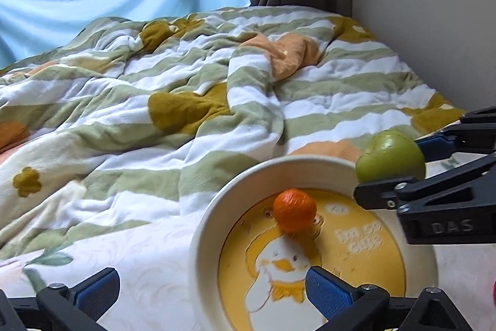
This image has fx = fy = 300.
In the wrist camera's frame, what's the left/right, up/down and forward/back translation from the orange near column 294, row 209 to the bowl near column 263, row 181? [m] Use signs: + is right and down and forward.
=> -0.019, -0.024, +0.030
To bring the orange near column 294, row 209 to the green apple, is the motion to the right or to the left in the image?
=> right
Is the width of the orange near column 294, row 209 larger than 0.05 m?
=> Nope.
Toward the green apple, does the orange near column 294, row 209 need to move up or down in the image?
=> up
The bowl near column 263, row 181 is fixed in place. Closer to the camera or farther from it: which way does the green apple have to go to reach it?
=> farther
